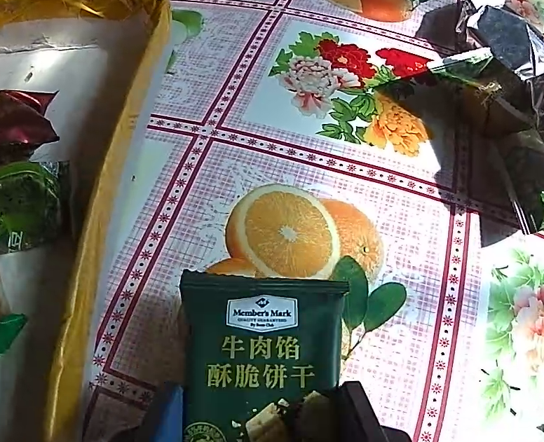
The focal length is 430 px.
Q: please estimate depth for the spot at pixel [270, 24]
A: Along the camera's viewing axis, the spot at pixel [270, 24] is 25.5 cm out.
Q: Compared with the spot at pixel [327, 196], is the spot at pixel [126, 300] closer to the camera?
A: Yep
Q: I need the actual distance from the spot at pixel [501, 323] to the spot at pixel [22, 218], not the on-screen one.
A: The vector from the spot at pixel [501, 323] to the spot at pixel [22, 218] has a length of 20.3 cm.
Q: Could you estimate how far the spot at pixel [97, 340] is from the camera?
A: The distance from the camera to the spot at pixel [97, 340] comes out to 15.0 cm.
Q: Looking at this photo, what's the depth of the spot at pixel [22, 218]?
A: From the lens, the spot at pixel [22, 218] is about 15.7 cm away.
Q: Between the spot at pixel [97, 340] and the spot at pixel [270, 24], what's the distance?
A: The vector from the spot at pixel [97, 340] to the spot at pixel [270, 24] has a length of 21.1 cm.
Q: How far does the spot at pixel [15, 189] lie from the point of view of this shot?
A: The distance between the lens and the spot at pixel [15, 189] is 15.3 cm.
